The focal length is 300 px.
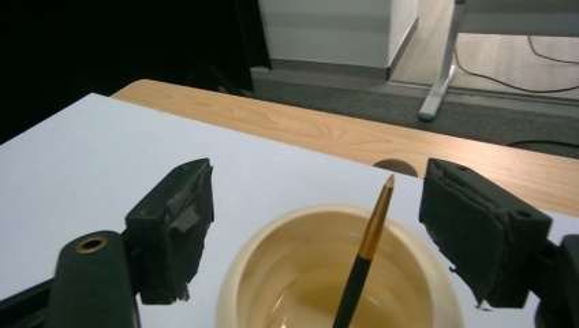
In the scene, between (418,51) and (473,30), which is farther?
(418,51)

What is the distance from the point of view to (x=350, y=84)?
1.656m

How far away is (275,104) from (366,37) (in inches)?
50.61

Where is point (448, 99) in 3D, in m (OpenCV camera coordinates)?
(0.771, -0.311, 1.427)

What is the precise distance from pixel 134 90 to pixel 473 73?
164.1cm

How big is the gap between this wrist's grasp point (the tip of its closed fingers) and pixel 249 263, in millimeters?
56

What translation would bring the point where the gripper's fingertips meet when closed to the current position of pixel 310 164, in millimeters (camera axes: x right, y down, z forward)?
(15, -5, 209)

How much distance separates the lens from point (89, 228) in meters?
0.301

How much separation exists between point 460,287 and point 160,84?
0.578 metres

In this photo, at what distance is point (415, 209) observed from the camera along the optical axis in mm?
264

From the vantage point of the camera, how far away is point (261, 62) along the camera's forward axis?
76.67 inches

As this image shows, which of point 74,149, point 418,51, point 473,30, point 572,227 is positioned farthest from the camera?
point 418,51

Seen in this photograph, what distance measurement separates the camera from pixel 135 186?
33.8 cm

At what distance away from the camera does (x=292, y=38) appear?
1737mm

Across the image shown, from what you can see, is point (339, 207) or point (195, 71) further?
point (195, 71)

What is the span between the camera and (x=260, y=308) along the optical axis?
0.173m

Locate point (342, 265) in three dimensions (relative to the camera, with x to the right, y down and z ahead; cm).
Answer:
(3.3, 6.4, 18.7)

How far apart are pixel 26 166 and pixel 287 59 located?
162.4 centimetres

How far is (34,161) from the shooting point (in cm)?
40.4

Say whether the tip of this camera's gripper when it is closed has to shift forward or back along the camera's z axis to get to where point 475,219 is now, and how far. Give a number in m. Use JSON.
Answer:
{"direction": "back", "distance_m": 0.038}

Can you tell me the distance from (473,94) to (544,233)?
5.352ft

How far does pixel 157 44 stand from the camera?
1.256 meters

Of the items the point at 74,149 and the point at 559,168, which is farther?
the point at 74,149

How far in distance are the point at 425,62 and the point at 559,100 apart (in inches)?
25.78

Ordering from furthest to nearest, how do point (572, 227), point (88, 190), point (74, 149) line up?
point (74, 149) → point (88, 190) → point (572, 227)

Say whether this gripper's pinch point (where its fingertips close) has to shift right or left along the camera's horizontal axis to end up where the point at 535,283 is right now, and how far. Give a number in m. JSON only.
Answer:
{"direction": "right", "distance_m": 0.046}

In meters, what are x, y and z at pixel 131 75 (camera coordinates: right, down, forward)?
(-0.628, -0.351, 1.180)
